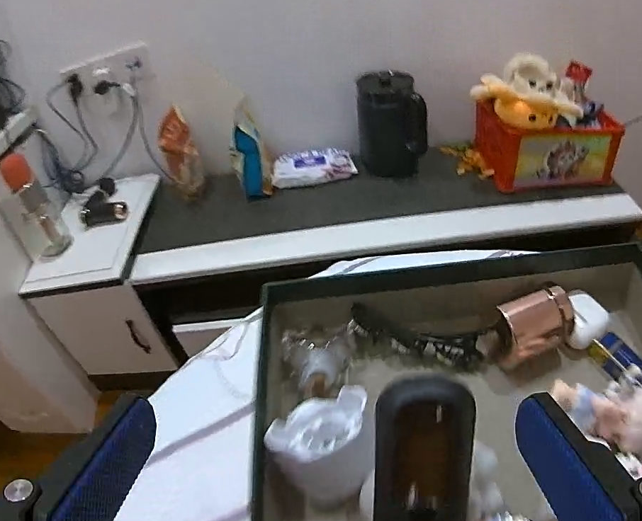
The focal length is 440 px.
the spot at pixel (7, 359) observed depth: 0.758 metres
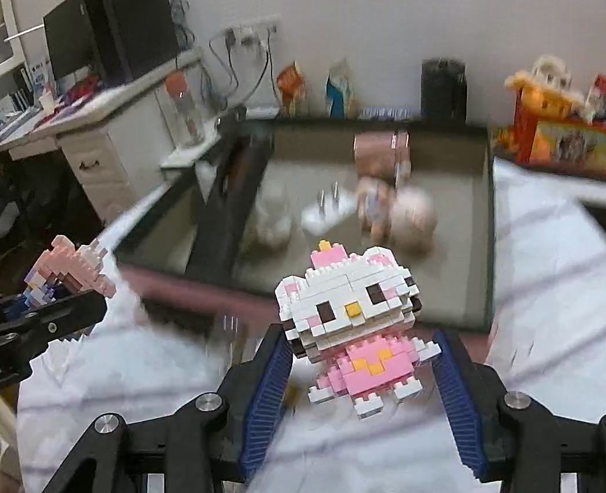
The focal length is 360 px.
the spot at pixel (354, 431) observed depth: 0.183 metres
